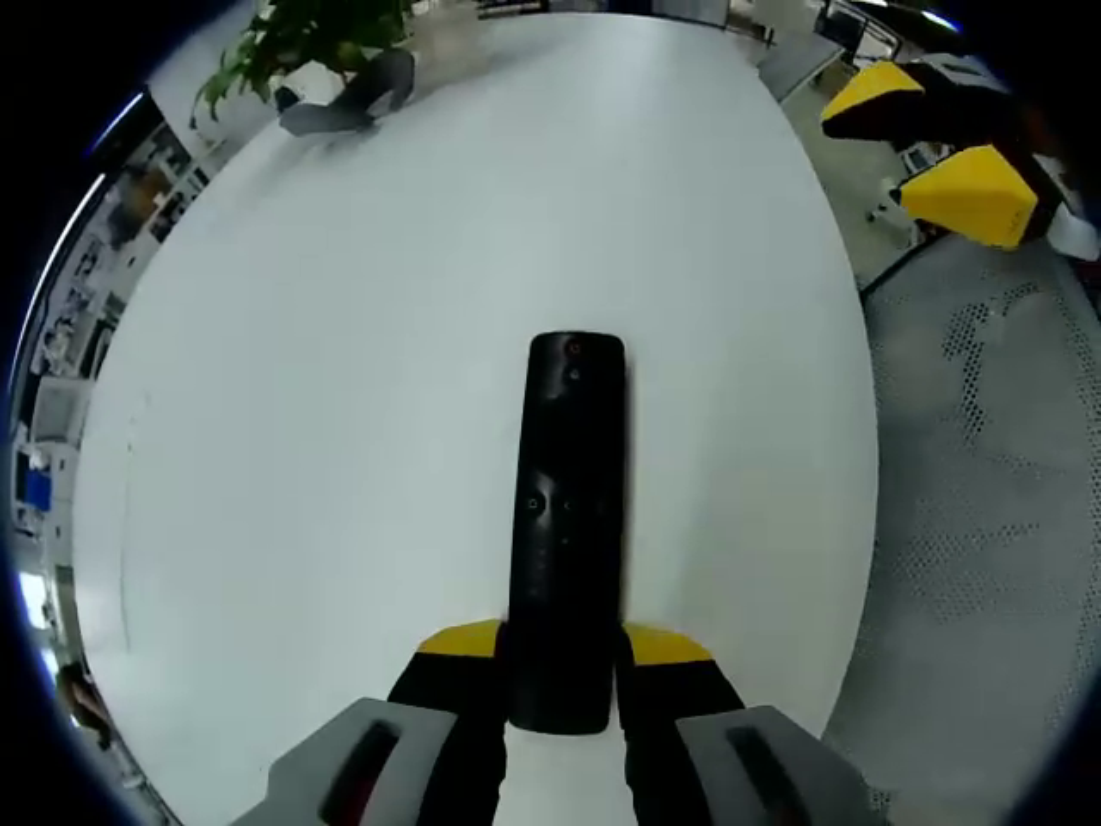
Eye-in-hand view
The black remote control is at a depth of 110 millimeters.
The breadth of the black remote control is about 35 millimeters.
